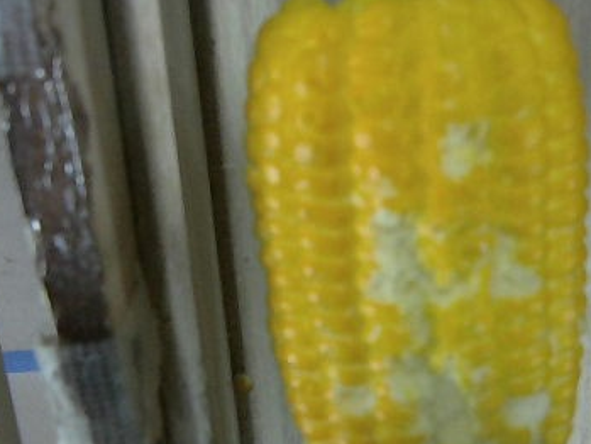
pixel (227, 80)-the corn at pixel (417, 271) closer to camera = The corn at pixel (417, 271)
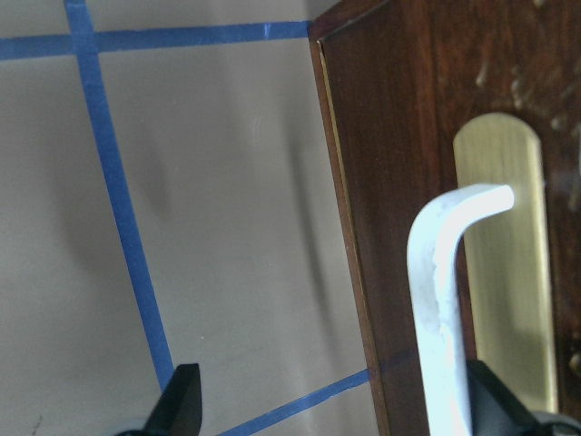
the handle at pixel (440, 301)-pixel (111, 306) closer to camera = The handle at pixel (440, 301)
